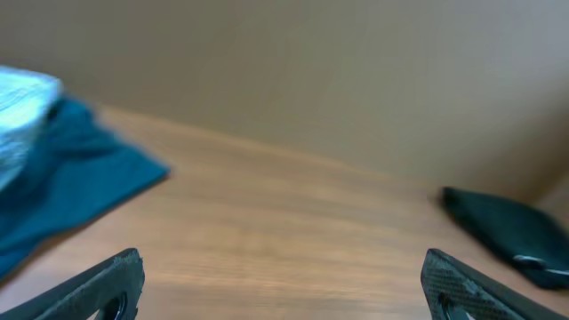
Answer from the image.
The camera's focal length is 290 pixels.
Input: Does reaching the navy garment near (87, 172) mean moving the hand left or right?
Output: left
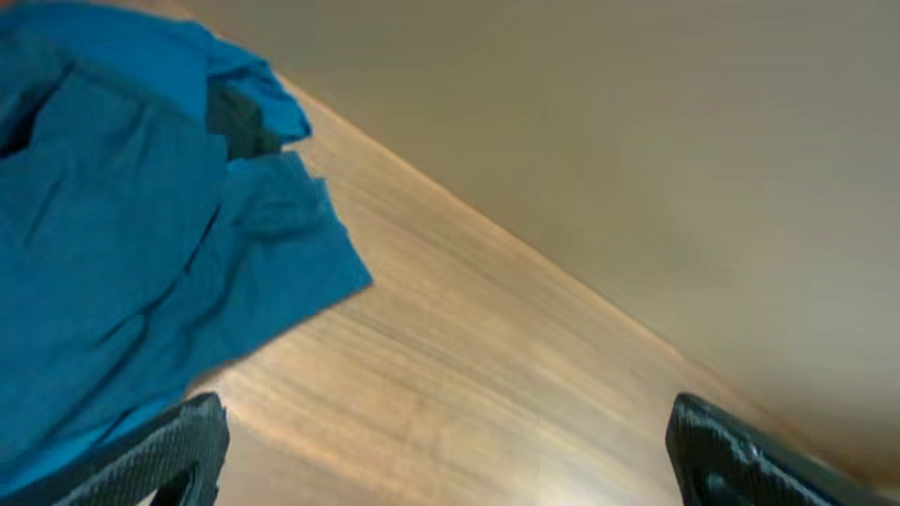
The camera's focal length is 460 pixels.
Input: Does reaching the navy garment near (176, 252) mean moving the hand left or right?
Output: left
